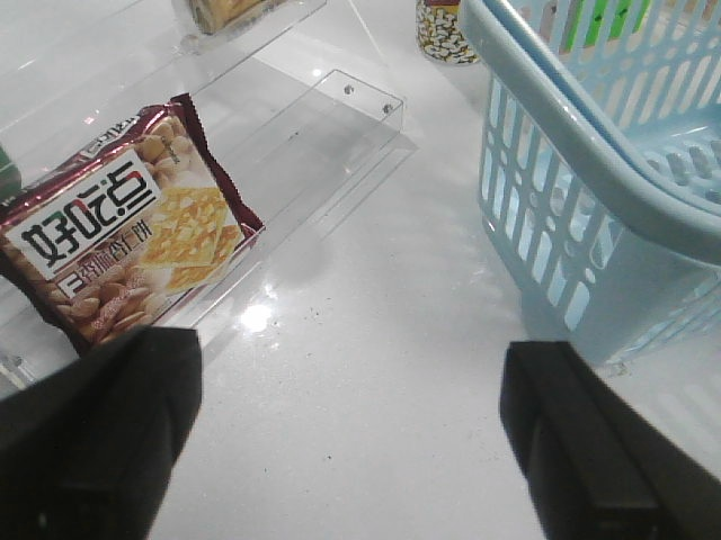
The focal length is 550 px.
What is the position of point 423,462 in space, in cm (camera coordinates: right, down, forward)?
(3.7, 13.0, 33.0)

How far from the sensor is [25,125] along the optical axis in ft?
1.69

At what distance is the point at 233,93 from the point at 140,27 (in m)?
0.16

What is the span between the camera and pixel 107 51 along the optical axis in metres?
0.58

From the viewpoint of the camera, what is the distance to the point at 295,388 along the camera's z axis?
0.36 m

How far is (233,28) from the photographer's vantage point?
39.0 cm

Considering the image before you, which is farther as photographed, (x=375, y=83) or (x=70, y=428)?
(x=375, y=83)

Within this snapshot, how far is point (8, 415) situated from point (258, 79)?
0.52 meters

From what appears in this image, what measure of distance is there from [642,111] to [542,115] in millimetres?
251

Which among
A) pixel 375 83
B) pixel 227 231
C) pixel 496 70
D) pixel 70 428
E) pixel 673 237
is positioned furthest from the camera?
pixel 375 83

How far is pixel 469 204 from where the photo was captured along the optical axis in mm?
449

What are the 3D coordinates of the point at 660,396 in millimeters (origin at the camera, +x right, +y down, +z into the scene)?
(188, 96, 351)

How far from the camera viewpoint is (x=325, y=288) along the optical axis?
15.88 inches

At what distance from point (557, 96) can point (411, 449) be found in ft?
0.71

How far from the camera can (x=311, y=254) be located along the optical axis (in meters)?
0.42

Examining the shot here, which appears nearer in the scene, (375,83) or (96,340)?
(96,340)

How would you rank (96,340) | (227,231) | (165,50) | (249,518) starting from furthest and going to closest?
(165,50) → (227,231) → (96,340) → (249,518)

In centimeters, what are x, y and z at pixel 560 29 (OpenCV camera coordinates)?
(12.8, -13.8, 35.7)

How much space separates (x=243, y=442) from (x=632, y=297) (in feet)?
0.77

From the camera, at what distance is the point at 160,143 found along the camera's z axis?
0.33 metres

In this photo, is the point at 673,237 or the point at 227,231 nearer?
the point at 673,237

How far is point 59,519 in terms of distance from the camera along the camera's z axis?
0.223 feet

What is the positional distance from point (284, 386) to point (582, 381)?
0.943ft
